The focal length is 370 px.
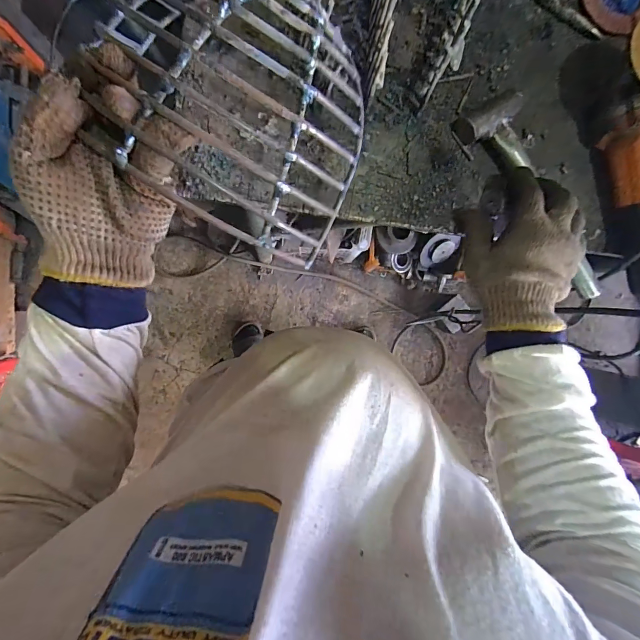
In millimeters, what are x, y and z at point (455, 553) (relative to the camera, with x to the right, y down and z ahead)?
(68, 118, 191)

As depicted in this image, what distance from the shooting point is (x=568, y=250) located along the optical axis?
34.6 cm

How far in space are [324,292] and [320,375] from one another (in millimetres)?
1013

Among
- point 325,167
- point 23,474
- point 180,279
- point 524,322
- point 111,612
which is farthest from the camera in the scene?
point 180,279

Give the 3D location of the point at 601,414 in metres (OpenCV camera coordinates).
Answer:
(1.003, 0.333, 1.347)

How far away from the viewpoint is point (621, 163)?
1.310ft

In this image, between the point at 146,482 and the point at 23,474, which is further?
the point at 23,474

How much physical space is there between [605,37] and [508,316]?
37.0 cm

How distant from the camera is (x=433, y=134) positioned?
16.14 inches

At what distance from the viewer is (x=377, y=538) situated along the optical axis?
203 mm

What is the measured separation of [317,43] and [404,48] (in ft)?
0.73

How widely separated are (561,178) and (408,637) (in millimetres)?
474

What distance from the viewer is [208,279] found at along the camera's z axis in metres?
1.25

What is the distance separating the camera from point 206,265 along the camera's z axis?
4.087ft

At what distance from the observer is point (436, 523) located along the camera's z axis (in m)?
0.21

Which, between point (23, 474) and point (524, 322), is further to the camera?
point (524, 322)

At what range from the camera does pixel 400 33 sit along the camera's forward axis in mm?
403

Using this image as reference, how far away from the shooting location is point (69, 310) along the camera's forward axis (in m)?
0.26

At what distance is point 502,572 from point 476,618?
0.03 meters

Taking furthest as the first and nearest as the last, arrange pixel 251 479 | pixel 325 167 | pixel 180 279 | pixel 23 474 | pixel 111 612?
pixel 180 279, pixel 325 167, pixel 23 474, pixel 251 479, pixel 111 612

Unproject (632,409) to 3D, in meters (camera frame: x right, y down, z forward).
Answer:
(0.998, 0.283, 1.210)

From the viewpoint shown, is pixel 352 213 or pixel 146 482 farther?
pixel 352 213

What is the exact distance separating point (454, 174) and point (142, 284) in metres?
0.35
